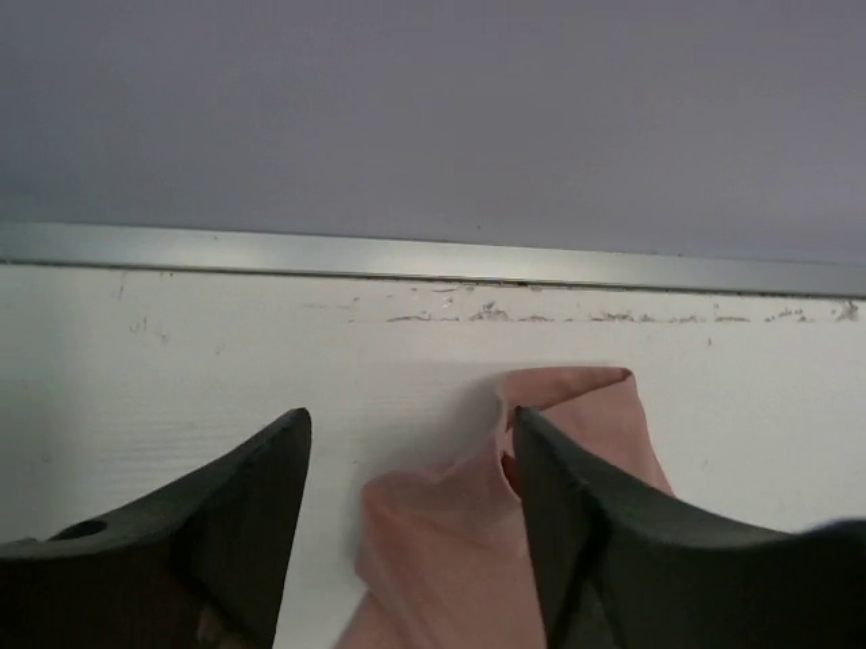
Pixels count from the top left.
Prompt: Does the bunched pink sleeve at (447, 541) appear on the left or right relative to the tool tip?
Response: right

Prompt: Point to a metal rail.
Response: (407, 256)

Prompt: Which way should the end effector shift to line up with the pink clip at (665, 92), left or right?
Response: I don't see the pink clip anywhere in the frame.

